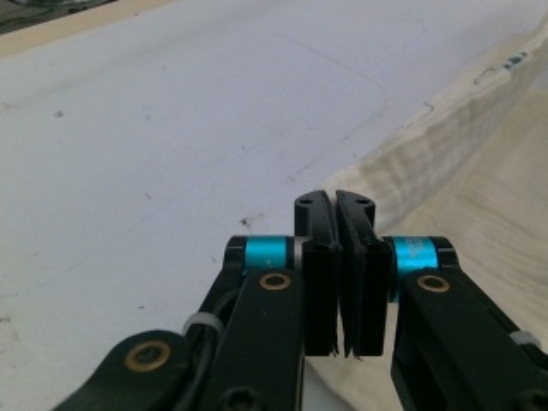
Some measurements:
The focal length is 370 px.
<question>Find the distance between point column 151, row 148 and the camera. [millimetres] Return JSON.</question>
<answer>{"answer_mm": 237}</answer>
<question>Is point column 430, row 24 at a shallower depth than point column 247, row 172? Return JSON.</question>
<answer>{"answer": false}</answer>
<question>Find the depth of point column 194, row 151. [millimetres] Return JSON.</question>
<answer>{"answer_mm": 236}</answer>
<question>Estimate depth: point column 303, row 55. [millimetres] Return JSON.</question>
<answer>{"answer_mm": 316}</answer>
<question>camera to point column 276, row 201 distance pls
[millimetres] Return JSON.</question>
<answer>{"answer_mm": 212}</answer>
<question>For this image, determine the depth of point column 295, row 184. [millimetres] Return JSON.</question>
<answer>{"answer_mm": 221}</answer>
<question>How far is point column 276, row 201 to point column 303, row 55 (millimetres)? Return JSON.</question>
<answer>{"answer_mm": 165}</answer>
